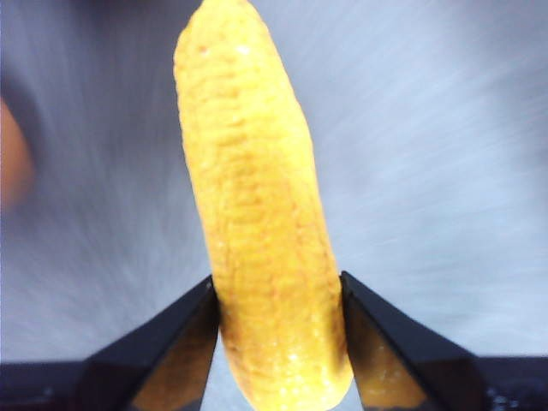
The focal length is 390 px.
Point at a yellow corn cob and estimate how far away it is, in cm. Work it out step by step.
Position in the image: (246, 140)
Edges: (201, 217), (318, 194)
Apparent size = sqrt((318 - 201)^2 + (217 - 194)^2) = 119 px
Physical size ≈ 3.4 cm
Depth = focal length * physical size / apparent size = 390 * 3.4 / 119 = 11.1 cm
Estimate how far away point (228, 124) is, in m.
0.10
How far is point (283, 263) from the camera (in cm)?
10.4
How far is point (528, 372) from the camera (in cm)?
7.7
